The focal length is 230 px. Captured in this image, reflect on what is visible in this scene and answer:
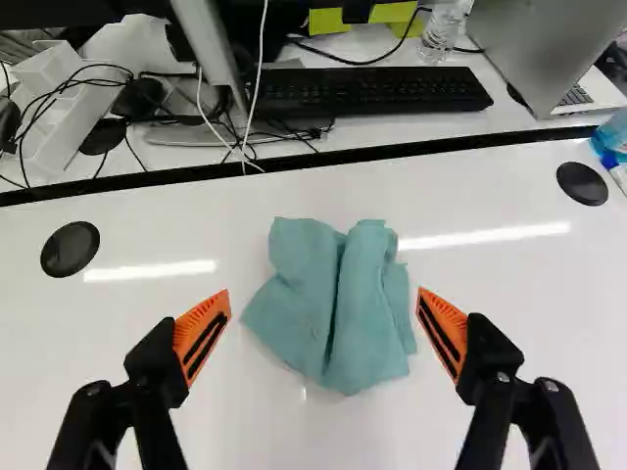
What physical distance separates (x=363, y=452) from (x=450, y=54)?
0.730 m

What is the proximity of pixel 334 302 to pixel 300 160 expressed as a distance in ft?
0.825

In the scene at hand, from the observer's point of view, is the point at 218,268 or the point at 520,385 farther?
the point at 218,268

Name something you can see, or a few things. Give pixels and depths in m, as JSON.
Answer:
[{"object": "towel", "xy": [339, 313], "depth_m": 0.280}, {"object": "laptop", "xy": [549, 50], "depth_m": 0.374}, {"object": "black keyboard", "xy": [367, 92], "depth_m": 0.425}]

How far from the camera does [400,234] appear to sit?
1.150 feet

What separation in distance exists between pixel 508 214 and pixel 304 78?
1.393 ft

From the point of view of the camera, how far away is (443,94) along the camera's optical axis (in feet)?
1.396

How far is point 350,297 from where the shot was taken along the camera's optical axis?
284mm

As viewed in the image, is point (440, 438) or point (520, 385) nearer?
point (520, 385)

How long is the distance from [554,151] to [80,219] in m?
0.798

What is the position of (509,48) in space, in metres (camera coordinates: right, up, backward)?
(0.366, 0.382, -0.441)

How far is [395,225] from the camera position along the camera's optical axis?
14.03 inches

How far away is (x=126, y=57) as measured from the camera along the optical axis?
38.3 centimetres

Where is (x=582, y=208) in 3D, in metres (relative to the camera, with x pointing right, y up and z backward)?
(0.423, 0.058, -0.368)

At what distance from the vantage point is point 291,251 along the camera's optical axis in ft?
0.987

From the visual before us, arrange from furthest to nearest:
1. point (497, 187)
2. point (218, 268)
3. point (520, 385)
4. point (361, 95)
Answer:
point (361, 95), point (497, 187), point (218, 268), point (520, 385)

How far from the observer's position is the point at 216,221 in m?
0.352

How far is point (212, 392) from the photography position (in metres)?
0.268
